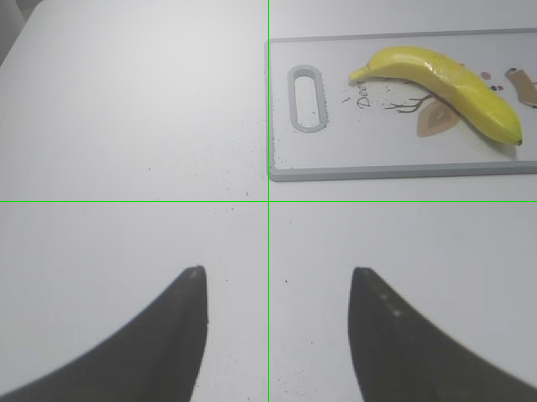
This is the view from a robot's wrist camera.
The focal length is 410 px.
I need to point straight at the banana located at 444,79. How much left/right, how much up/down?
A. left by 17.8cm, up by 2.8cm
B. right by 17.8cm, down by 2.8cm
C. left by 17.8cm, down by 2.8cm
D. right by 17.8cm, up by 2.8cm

D

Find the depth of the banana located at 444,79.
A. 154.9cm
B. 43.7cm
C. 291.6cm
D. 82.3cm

B

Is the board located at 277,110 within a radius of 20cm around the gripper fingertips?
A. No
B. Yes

A

